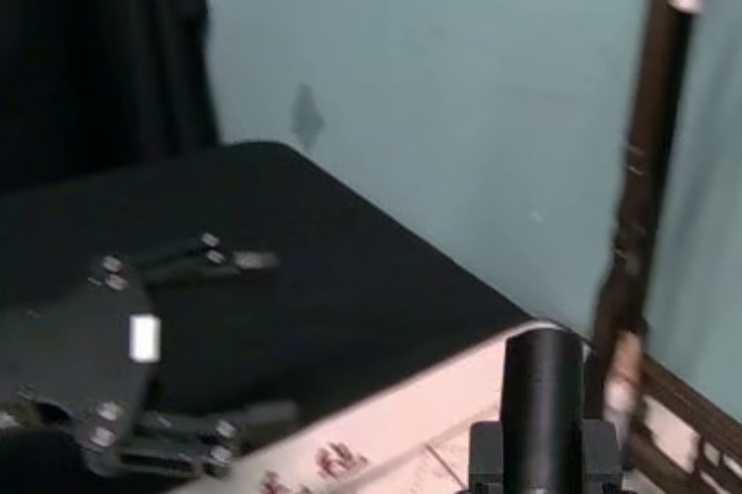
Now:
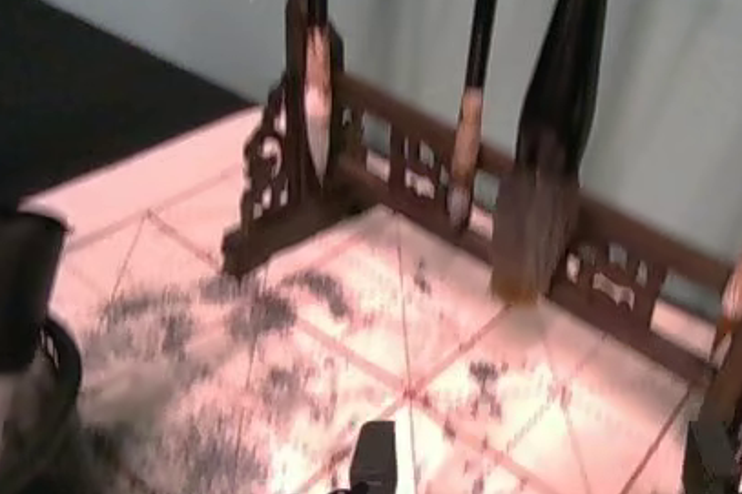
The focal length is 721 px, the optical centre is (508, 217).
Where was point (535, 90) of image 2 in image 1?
out of view
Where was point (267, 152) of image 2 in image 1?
hidden
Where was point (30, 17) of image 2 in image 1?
[334, 205]
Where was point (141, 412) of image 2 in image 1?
out of view
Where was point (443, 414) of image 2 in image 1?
out of view
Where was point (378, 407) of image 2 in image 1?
out of view
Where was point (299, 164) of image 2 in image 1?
hidden
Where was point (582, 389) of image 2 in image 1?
out of view
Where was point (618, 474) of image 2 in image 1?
out of view
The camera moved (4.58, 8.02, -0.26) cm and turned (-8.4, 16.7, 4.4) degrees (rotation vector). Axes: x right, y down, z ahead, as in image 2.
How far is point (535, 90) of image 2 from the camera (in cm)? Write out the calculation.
Same point in image 1: out of view, so can't triangulate
Depth by eye: about 23.6 cm
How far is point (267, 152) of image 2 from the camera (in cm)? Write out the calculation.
Same point in image 1: hidden, so can't triangulate
Depth by eye: about 35.2 cm
